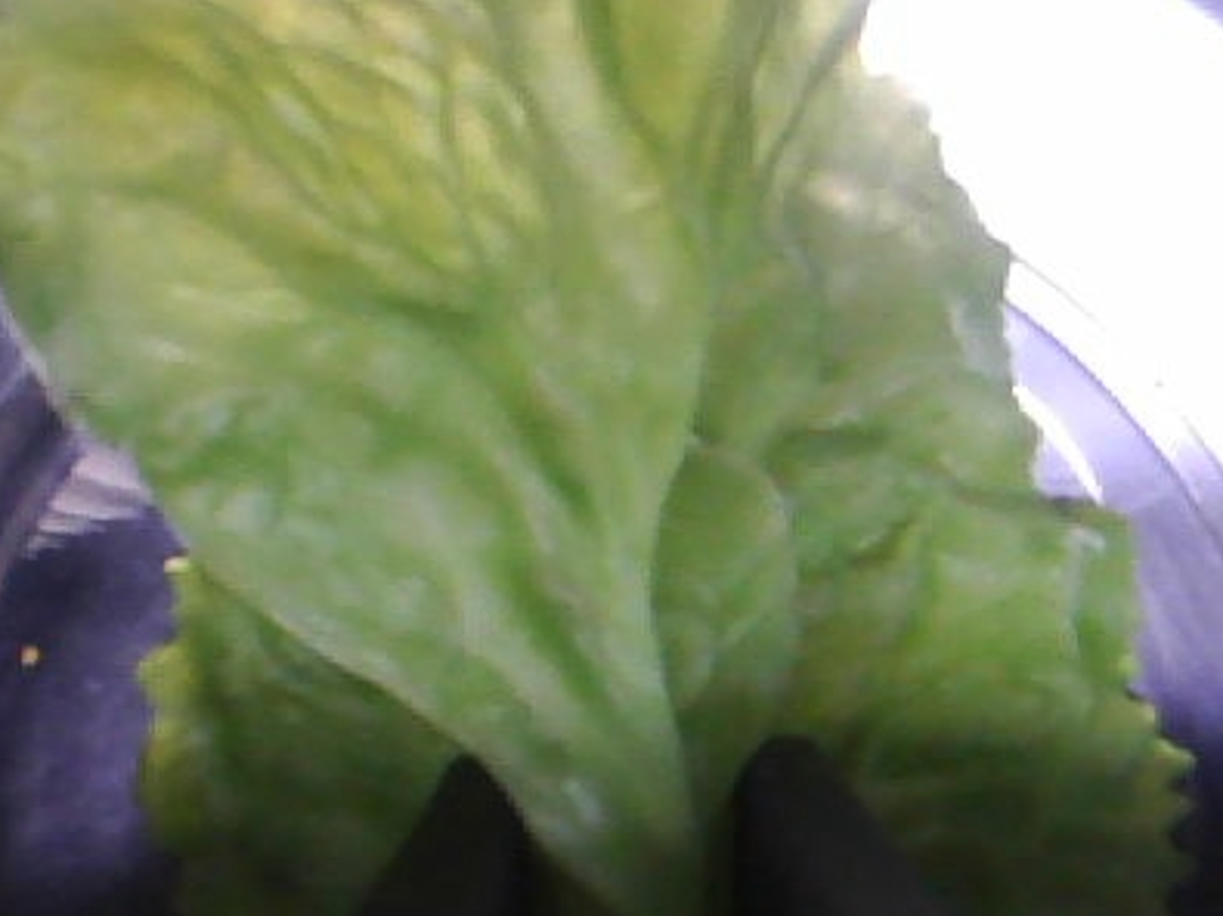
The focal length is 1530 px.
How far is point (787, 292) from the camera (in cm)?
10.7
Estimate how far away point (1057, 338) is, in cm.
12.9
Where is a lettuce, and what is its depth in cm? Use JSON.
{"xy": [503, 379], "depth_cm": 10.1}
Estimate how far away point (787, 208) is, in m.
0.107
